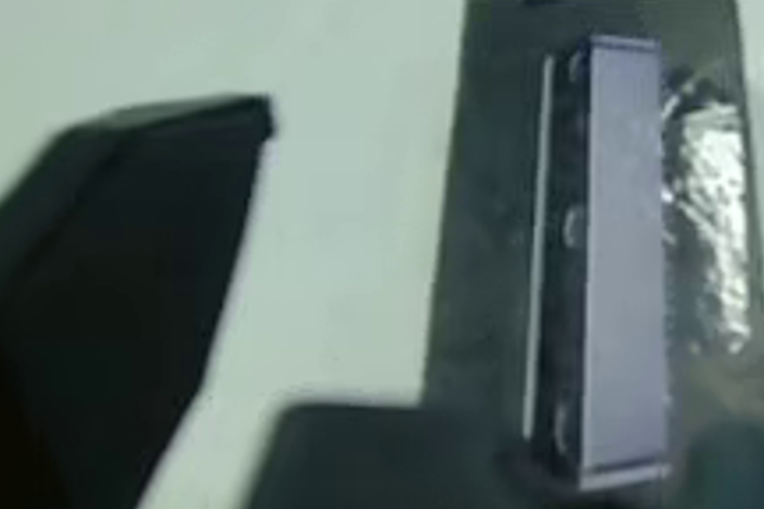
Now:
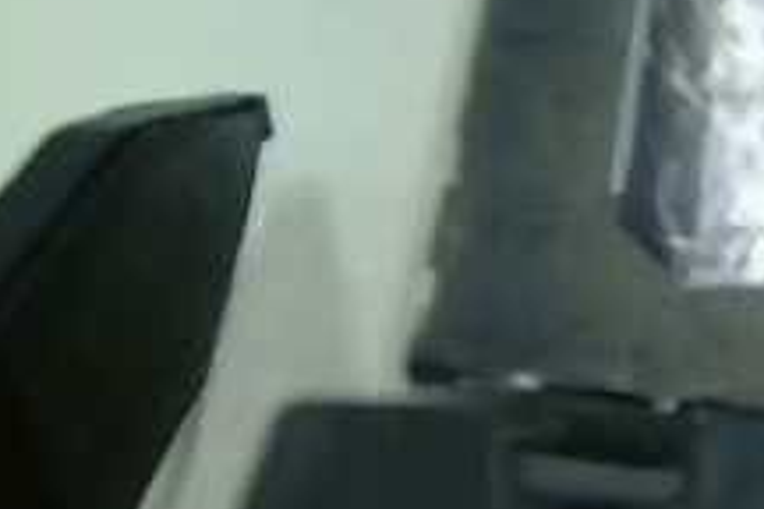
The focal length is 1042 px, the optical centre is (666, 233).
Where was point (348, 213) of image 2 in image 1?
hidden
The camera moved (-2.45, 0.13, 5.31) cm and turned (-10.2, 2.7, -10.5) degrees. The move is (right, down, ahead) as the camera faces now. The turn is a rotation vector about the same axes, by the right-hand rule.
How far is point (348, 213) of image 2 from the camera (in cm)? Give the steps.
Same point in image 1: hidden, so can't triangulate
Depth by eye ~ 13.8 cm
